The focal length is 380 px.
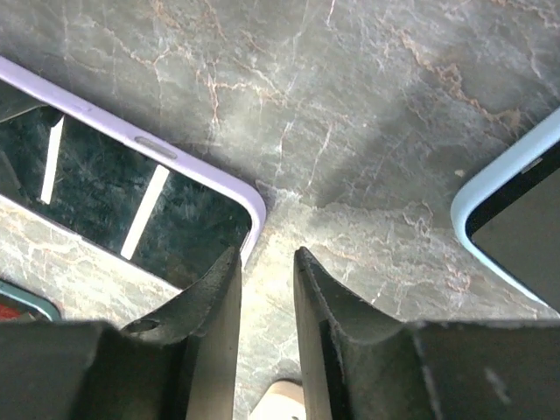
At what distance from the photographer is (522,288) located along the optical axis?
0.136 metres

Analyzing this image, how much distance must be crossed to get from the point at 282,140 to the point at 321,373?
9.5 centimetres

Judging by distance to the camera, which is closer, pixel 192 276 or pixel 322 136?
pixel 322 136

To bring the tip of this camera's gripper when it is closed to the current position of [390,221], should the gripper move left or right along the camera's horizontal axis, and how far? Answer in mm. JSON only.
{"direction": "right", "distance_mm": 49}

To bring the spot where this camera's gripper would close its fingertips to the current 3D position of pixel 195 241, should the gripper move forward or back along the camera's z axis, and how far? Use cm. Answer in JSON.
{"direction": "forward", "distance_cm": 2.4}

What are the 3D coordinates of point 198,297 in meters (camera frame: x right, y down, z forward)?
(-0.020, 0.022, 0.093)

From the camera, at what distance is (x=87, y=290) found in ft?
0.788

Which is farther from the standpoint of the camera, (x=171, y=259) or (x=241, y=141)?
(x=171, y=259)

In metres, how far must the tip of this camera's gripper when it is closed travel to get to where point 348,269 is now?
0.041

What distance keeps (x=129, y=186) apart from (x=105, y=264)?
0.250 ft

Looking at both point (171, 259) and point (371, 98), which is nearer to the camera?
point (371, 98)

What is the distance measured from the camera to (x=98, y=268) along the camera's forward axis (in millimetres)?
224

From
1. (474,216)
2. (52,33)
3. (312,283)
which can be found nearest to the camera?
(312,283)

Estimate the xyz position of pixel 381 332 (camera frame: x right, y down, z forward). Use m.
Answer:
(0.019, 0.023, 0.070)

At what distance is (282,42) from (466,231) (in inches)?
3.50

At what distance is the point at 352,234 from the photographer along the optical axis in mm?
159

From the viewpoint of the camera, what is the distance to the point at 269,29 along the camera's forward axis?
12.6 cm

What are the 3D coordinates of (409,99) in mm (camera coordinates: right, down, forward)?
(43, -36, 125)

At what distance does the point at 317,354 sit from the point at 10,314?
28.5 centimetres

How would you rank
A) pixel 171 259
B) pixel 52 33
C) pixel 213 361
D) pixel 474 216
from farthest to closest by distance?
1. pixel 171 259
2. pixel 52 33
3. pixel 474 216
4. pixel 213 361

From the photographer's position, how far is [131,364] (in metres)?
0.041

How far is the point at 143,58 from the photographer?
144mm

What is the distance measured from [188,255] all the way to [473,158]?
0.415ft

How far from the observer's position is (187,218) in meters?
0.168

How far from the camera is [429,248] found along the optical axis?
0.152 meters

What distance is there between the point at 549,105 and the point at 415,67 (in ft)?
0.134

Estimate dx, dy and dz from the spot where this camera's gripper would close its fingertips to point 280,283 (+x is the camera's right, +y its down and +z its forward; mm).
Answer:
(5, 19, 36)
